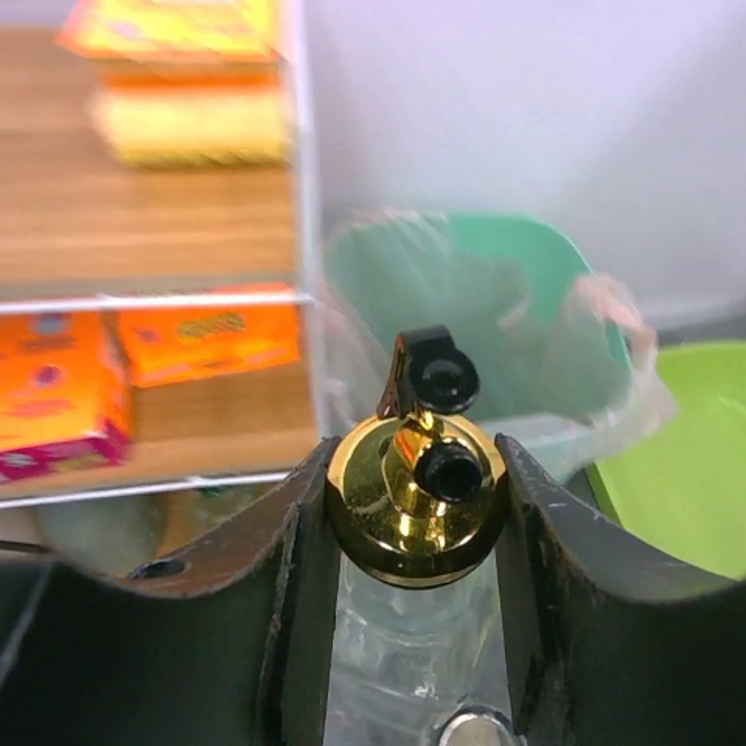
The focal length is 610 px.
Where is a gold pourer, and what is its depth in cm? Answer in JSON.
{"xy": [417, 508], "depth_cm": 11.0}
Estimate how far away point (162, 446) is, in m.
0.360
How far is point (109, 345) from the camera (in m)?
0.354
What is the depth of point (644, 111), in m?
0.543
